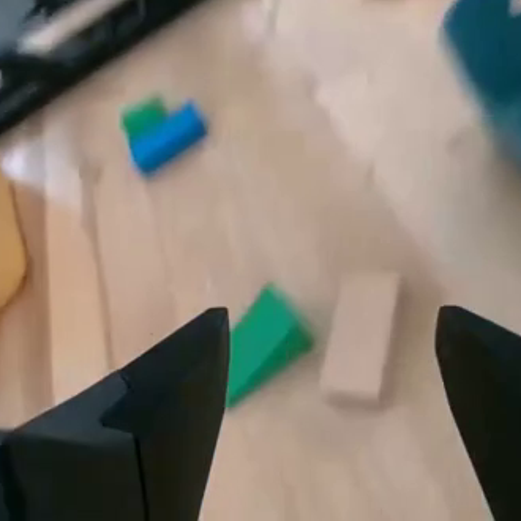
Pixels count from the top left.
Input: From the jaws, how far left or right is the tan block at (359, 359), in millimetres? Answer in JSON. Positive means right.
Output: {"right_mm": 24}
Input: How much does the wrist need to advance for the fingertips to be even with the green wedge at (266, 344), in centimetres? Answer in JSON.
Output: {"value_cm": 12}
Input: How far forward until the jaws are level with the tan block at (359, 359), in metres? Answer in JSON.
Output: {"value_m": 0.10}
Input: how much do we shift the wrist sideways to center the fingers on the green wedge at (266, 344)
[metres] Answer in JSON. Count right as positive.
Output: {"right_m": -0.02}
